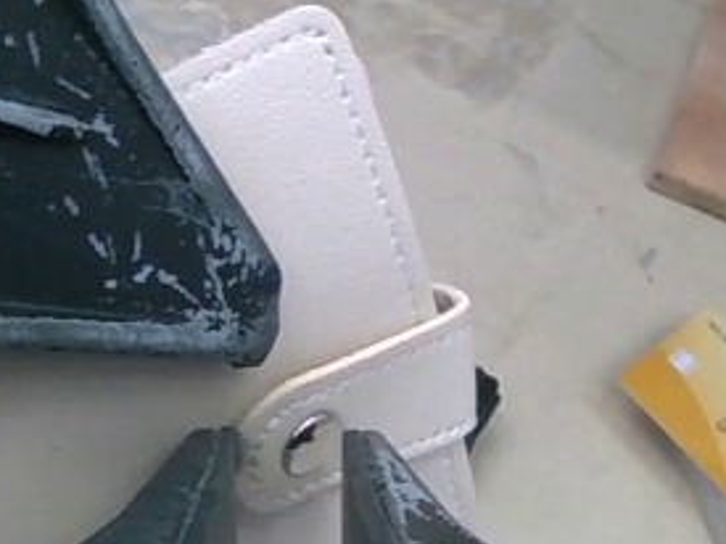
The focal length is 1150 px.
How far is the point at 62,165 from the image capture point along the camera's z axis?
0.120 meters

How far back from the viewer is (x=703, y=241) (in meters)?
0.490

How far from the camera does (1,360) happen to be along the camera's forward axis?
12.7cm

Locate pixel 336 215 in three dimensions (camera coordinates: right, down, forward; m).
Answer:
(-0.004, -0.007, 0.149)

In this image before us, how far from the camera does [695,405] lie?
42.2cm

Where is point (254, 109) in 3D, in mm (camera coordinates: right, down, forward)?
(-14, -20, 141)

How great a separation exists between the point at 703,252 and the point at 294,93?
37.5cm

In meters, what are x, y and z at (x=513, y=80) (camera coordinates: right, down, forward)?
(0.067, -0.086, 0.522)

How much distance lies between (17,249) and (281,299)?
0.036m

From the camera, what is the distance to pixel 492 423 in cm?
43.2

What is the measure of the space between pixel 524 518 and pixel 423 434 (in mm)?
267

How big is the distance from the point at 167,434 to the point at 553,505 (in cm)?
30.0

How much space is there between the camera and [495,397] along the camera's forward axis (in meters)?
0.413

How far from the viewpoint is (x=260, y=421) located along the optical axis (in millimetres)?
145

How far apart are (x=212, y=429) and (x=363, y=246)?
1.21 inches

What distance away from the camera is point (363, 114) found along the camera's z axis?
14.8 centimetres

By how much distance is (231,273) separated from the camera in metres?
0.135

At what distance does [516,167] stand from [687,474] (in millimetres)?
147
